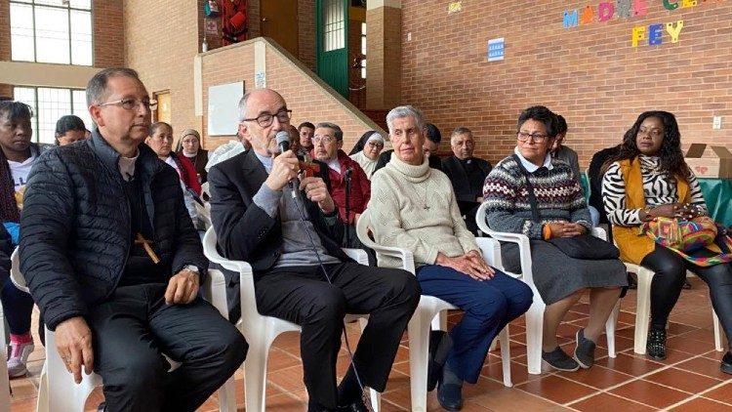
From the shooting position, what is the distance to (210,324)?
1944 mm

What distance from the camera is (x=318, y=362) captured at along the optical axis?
2145mm

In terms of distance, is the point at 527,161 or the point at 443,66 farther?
the point at 443,66

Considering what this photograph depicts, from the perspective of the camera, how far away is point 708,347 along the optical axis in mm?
3465

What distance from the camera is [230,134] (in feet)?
33.5

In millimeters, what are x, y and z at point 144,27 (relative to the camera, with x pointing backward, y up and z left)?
(-12625, 3508, 4354)

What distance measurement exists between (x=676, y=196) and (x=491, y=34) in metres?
4.77

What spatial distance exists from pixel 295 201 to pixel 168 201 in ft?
1.57

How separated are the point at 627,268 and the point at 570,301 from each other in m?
0.61

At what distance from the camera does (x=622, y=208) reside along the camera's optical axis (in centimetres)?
343

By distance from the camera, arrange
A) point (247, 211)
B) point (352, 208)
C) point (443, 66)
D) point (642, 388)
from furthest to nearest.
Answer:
point (443, 66)
point (352, 208)
point (642, 388)
point (247, 211)

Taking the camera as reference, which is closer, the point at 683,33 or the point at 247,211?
the point at 247,211

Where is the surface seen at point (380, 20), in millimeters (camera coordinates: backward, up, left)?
(-8992, 2608, -199)

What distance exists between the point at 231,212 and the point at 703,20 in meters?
5.36

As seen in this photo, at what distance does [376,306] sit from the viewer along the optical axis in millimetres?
2316

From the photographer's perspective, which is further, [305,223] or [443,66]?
[443,66]

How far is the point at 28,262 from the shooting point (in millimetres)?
1811

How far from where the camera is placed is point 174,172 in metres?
2.26

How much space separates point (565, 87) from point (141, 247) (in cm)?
595

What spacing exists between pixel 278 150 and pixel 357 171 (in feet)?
6.42

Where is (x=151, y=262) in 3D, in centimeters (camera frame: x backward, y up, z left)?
(-209, -18, 70)

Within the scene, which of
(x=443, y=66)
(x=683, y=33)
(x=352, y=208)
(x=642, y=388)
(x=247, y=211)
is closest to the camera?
(x=247, y=211)

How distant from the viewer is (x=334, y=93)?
8289mm
